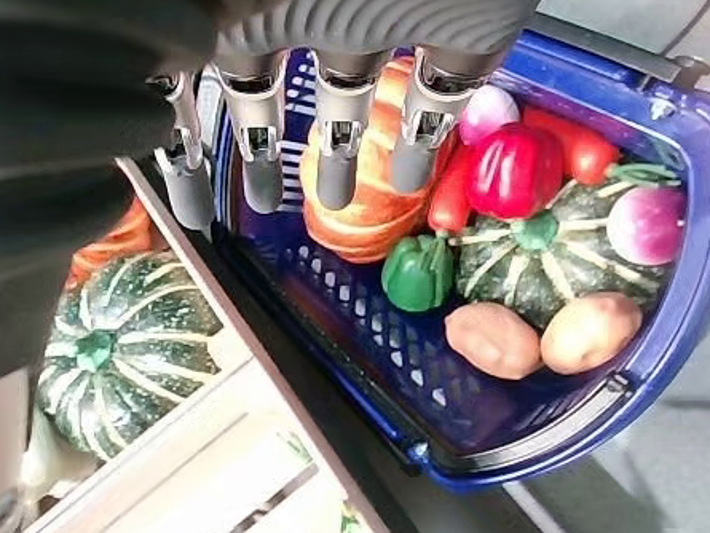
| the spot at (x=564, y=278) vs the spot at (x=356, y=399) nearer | The spot at (x=356, y=399). |
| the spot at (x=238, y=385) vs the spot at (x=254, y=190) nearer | The spot at (x=254, y=190). |
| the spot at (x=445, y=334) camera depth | 529 mm. |
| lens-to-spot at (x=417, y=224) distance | 569 mm. |
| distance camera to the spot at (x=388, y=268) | 568 mm. |
